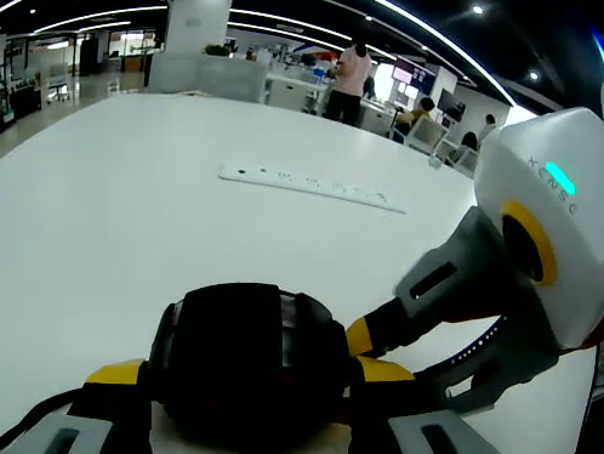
From the camera, how far is the spot at pixel x=50, y=222? Round it.
0.16 m

Which has the lower depth value, the tape measure at x=246, y=359 or the white table at x=72, y=209?
the tape measure

If you measured straight from the tape measure at x=246, y=359 to the white table at x=72, y=209 with a ruler, what would you get? Round it.
0.26 m

Compare the depth of the spot at pixel x=49, y=301 and the spot at pixel x=91, y=112; which is closer to the camera?
the spot at pixel x=49, y=301

The spot at pixel x=103, y=294 and the spot at pixel x=67, y=197: which of them is farther from the lens?
the spot at pixel x=67, y=197

